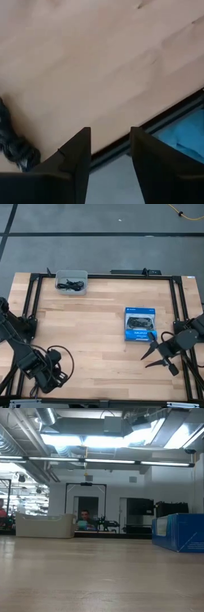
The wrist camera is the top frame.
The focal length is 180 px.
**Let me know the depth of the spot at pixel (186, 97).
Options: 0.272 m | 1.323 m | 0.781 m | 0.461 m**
0.272 m

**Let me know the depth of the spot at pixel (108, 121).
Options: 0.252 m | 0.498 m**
0.252 m

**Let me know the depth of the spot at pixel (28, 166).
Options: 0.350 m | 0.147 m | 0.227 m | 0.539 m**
0.227 m

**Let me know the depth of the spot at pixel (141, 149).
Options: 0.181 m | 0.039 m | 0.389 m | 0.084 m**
0.084 m

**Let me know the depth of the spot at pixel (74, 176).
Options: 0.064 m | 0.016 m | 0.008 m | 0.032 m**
0.064 m

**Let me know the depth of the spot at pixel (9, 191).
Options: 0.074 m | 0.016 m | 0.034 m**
0.034 m

